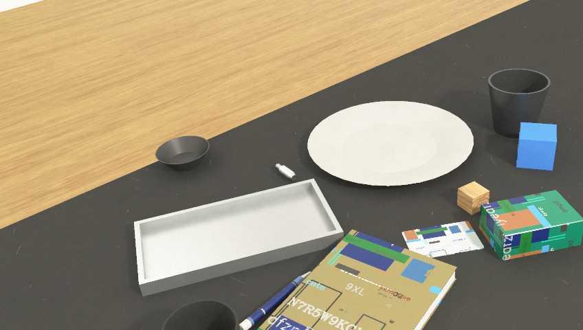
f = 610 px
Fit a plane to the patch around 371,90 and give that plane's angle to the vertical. about 90°
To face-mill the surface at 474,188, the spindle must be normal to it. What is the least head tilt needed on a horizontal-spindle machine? about 90°
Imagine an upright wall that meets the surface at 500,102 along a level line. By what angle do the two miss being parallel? about 9°
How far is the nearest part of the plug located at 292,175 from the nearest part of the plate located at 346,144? about 33 millimetres
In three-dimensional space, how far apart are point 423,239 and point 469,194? about 87 millimetres
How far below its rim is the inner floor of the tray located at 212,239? about 12 millimetres
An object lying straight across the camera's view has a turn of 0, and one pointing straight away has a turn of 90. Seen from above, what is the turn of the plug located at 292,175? about 55°
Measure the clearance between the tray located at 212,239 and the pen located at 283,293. about 36 millimetres
